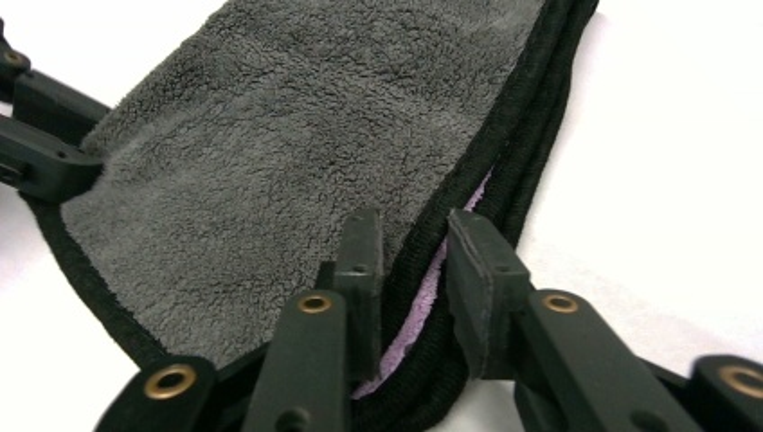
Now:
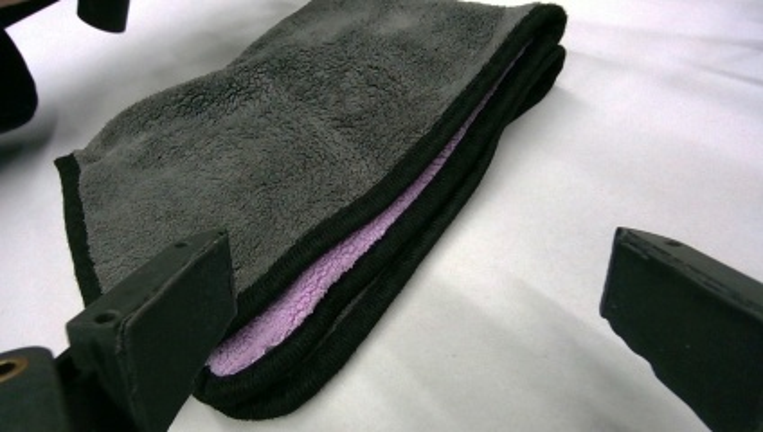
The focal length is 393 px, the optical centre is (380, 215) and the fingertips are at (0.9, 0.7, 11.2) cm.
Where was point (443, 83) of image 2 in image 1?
[495, 16]
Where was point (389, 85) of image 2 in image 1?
[433, 25]
